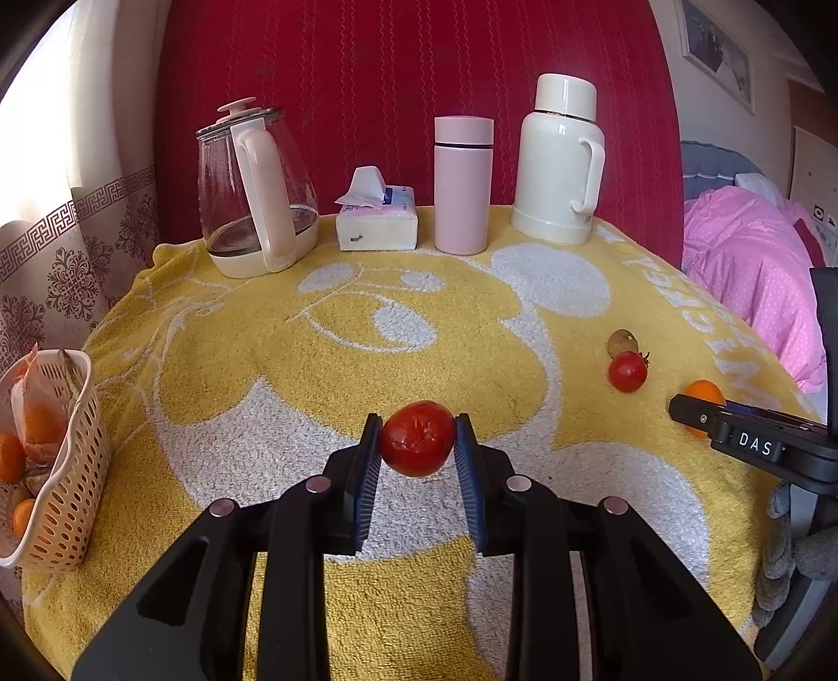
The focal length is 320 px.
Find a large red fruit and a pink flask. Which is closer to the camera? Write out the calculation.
Large red fruit: at (417, 438), depth ≈ 10.6 cm
Pink flask: at (464, 138), depth ≈ 27.7 cm
Depths: 10.6 < 27.7
Closer: large red fruit
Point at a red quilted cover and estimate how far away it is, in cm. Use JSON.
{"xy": [362, 76], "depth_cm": 59.2}
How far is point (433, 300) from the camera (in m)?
0.271
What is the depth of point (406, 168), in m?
0.719
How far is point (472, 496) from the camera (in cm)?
7.7
